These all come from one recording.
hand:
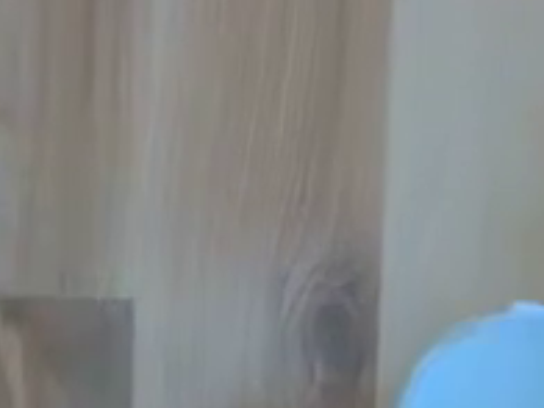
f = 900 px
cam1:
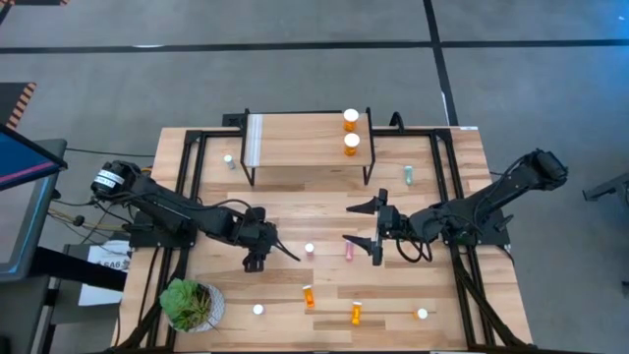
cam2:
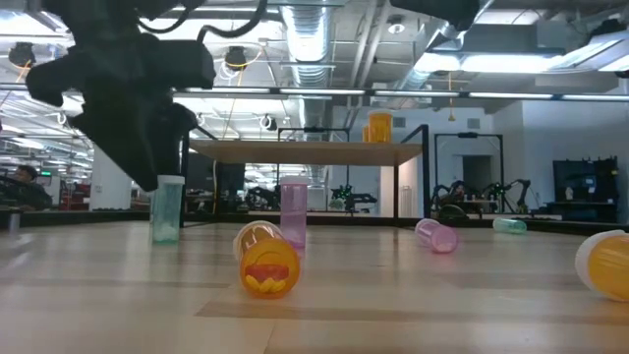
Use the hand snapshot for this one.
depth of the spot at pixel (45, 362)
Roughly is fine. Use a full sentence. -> Looking through the camera, the spot at pixel (45, 362) is about 168 millimeters away.
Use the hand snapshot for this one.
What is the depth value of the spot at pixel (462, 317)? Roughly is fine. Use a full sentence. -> The camera is separated from the spot at pixel (462, 317) by 153 millimeters.
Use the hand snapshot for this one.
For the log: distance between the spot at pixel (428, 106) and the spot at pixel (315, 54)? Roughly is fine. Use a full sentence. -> The spot at pixel (428, 106) and the spot at pixel (315, 54) are 23 millimeters apart.
